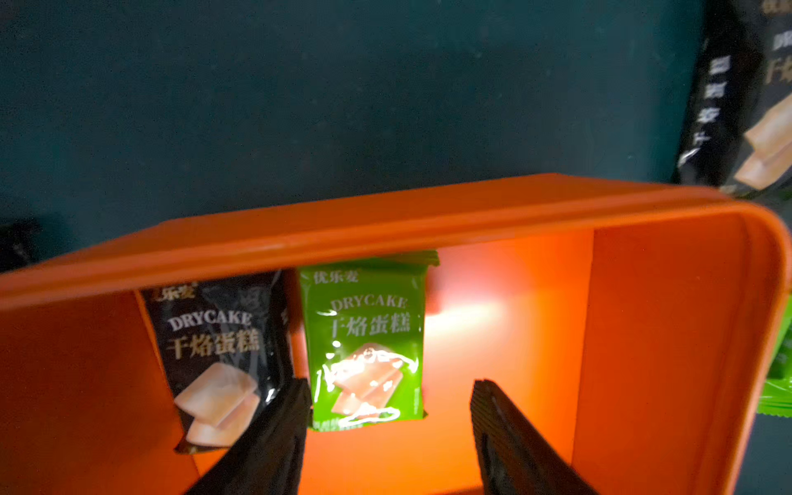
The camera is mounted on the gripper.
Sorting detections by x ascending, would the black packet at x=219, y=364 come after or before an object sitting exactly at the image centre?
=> before
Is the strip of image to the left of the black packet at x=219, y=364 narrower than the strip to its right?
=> yes
